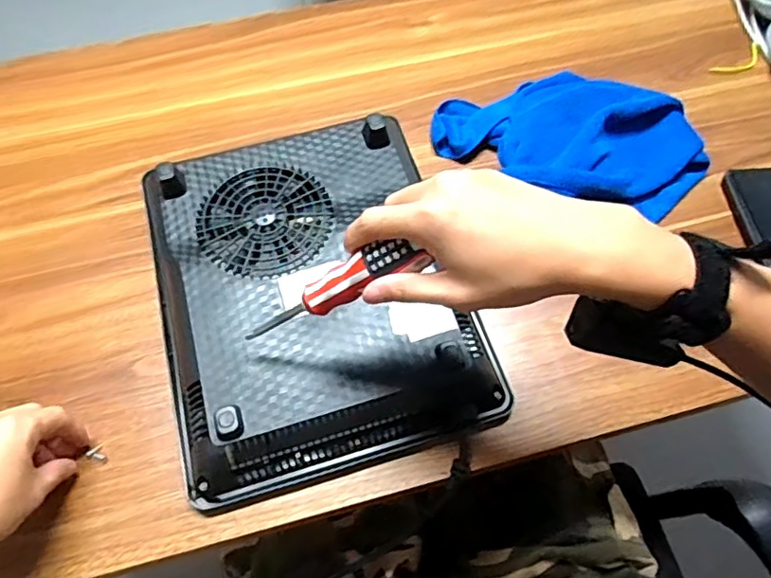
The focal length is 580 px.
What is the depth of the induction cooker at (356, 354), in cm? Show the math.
Edge pixels: (255, 143), (356, 468)
Physical span parallel to the image plane ≈ 30.8 cm
Apparent span = √((356 − 255)² + (468 − 143)²) = 340 px
Depth = focal length × physical span / apparent span = 580 × 30.8 / 340 = 52.5 cm
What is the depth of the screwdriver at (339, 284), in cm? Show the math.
Edge pixels: (245, 336), (428, 253)
Physical span parallel to the image plane ≈ 13.6 cm
Apparent span = √((428 − 245)² + (336 − 253)²) = 201 px
Depth = focal length × physical span / apparent span = 580 × 13.6 / 201 = 39.2 cm
